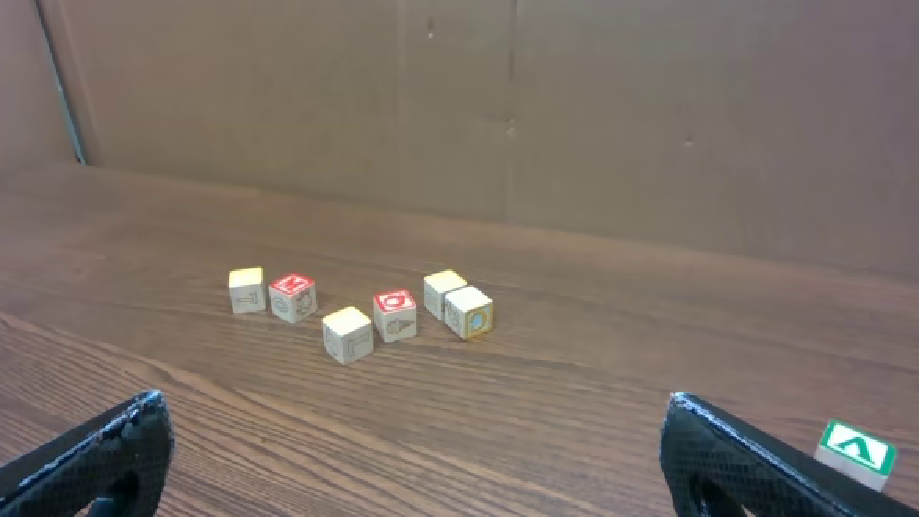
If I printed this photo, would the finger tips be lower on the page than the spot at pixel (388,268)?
Yes.
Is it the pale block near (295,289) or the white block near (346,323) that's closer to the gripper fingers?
The white block.
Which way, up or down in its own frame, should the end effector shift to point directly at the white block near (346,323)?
Down.
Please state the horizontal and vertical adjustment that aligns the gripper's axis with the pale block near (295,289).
10.7 cm left; 16.2 cm down.
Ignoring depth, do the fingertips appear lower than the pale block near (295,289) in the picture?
Yes.
